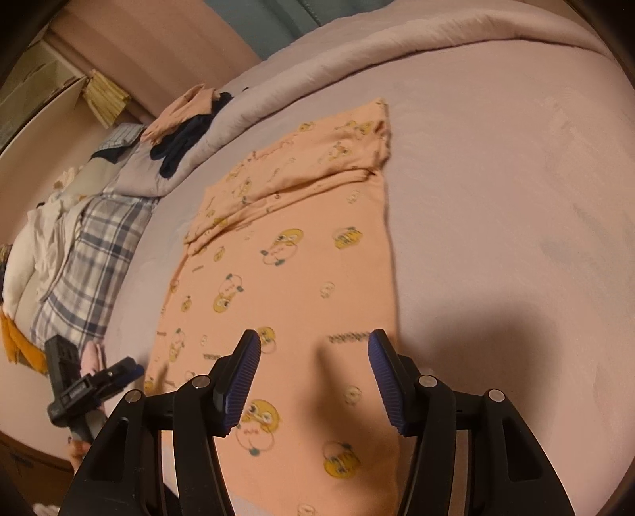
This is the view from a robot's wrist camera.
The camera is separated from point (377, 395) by 12.7 centimetres.
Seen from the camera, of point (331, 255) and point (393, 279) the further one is point (331, 255).
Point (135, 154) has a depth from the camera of 78.4 centimetres.
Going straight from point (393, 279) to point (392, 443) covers 10.5 centimetres.
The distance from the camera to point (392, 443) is 10.8 centimetres.
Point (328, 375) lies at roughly 15.0 centimetres from the camera.
